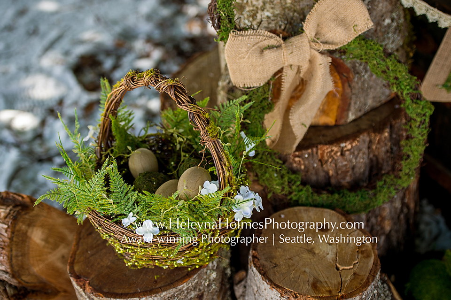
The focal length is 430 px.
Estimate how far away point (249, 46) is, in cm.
64.4
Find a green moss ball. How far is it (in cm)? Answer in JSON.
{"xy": [149, 181], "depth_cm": 63.0}
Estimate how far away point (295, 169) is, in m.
0.75
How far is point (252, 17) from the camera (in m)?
0.67
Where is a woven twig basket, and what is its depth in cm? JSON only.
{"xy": [220, 160], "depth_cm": 55.3}
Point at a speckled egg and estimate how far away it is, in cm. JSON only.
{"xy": [142, 162], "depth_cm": 66.0}
